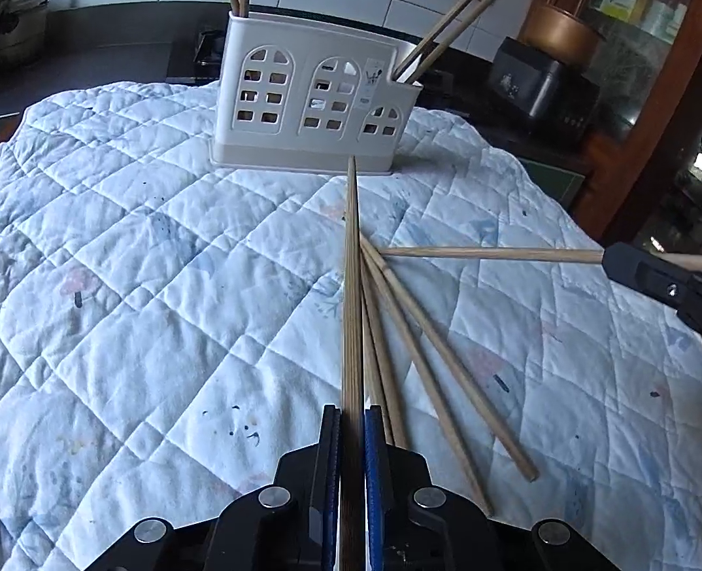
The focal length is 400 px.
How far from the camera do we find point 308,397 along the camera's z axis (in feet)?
0.665

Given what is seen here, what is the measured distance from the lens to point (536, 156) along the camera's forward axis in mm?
911

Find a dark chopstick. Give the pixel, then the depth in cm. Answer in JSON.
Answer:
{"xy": [351, 311], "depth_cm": 16.3}

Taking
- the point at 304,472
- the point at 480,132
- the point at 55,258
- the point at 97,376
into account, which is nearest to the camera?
the point at 304,472

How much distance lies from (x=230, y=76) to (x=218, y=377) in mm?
252

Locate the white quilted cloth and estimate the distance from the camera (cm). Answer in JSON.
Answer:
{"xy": [87, 318], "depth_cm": 19.8}

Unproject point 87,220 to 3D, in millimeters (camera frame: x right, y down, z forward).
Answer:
(-201, -54, 259)

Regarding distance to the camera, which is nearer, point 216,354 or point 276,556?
point 276,556

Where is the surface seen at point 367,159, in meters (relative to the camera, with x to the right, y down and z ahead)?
(0.017, -0.132, 0.407)

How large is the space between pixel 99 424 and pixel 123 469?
0.090 ft

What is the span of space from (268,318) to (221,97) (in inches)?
8.47

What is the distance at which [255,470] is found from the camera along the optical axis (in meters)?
0.166

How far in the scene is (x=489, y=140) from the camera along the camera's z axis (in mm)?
831

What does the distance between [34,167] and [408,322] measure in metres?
0.380

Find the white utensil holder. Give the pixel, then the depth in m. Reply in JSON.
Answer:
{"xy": [314, 102], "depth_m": 0.338}

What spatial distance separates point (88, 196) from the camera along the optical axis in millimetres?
280

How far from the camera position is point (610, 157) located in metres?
0.973

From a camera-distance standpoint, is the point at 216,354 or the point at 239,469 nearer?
the point at 239,469

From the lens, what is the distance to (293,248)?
0.949 ft

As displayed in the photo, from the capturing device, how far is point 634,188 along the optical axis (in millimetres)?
935
